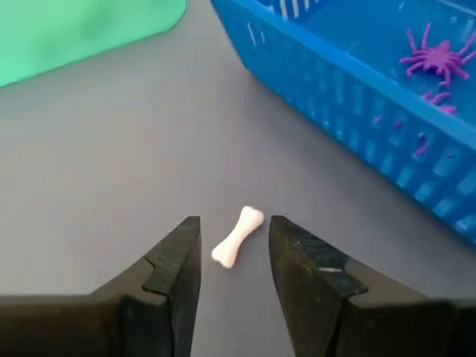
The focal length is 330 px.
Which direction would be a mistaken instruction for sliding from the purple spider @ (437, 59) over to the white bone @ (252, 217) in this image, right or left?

right

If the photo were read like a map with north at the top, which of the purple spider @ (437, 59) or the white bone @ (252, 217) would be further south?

the white bone

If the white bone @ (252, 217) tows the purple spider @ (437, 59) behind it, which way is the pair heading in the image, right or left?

left

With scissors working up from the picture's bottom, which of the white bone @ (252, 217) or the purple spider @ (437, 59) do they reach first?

the white bone

